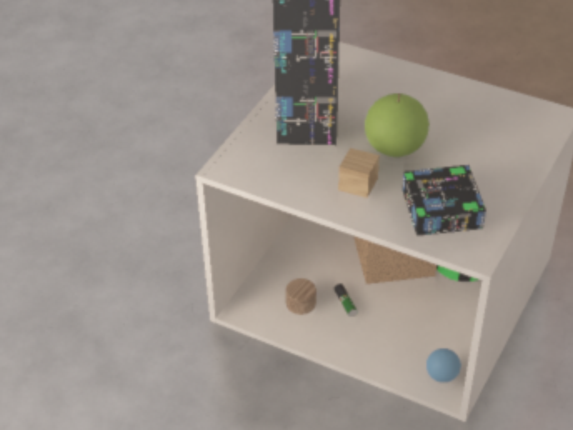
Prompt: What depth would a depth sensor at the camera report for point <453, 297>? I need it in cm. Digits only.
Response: 148

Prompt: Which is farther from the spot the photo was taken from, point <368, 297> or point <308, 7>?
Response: point <368, 297>

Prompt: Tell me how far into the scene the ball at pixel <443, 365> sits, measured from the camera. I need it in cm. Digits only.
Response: 134

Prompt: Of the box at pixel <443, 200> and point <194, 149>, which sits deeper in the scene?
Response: point <194, 149>

